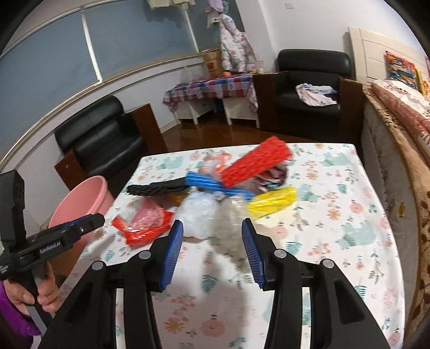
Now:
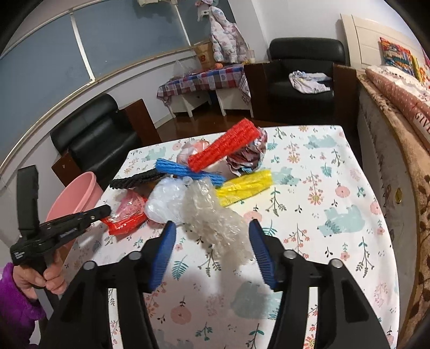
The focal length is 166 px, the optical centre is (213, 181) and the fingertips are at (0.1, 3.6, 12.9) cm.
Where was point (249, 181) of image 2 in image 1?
[276, 197]
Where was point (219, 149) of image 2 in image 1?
[254, 166]
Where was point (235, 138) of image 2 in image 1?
[270, 157]
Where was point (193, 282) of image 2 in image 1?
[224, 295]
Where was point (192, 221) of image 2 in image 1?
[228, 238]
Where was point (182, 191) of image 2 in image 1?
[213, 206]
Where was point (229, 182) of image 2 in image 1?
[256, 197]
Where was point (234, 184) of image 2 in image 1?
[262, 199]
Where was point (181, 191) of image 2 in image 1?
[212, 205]
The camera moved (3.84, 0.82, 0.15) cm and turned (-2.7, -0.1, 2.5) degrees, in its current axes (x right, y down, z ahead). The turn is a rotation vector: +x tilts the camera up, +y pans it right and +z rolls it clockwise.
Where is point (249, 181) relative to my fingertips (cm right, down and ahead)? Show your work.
Match in image 1: (276, 197)
Lens distortion: too large to triangulate
Depth ≈ 20.7 cm
Right of the camera = (x - centre x) · depth / focal length = (249 - 213) · 20.7 / 166 = 4.5 cm
Down from the camera = (y - centre y) · depth / focal length = (181 - 181) · 20.7 / 166 = 0.0 cm
Offset = (right, down, depth) - fingertips = (4.5, 0.0, 20.7) - (0.1, 3.6, 12.9) = (4.4, -3.6, 7.8) cm
If I closed now, would that point be between the fingertips? no
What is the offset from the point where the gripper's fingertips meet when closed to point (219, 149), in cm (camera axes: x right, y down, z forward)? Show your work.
Match in image 1: (254, 166)
Lens distortion: small
Corrected for the turn = (254, 166) rotated by (2.7, 0.1, -2.5) degrees = (254, 156)
Shift in x = 254 - 219 = 35 px
Pixels from centre = 254 - 213 = 41 px
Depth = (focal length · move right - pixels from centre · move ahead) / shift = (166 · 3.84 - 41 · 0.15) / 35 = (637.44 - 6.15) / 35 = 631.29 / 35 = 18.0 cm
Right of the camera = (x - centre x) · depth / focal length = (219 - 213) · 18.0 / 166 = 0.7 cm
Down from the camera = (y - centre y) · depth / focal length = (149 - 181) · 18.0 / 166 = -3.5 cm
Offset = (right, down, depth) - fingertips = (0.7, -3.5, 18.0) - (0.1, 3.6, 12.9) = (0.6, -7.1, 5.1) cm
If I closed now, would that point be between the fingertips? no
